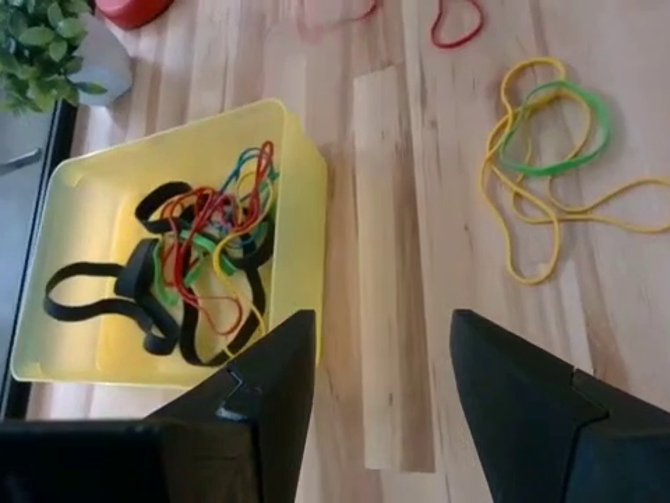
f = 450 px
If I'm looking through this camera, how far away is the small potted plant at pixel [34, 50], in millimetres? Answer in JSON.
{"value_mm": 411}
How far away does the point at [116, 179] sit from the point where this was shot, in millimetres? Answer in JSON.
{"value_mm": 420}
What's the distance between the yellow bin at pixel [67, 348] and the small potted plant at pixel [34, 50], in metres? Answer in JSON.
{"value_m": 0.266}
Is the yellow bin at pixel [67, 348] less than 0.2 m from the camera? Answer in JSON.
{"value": false}
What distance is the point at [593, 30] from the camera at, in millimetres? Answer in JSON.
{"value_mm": 270}
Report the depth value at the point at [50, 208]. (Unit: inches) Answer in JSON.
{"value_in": 16.0}
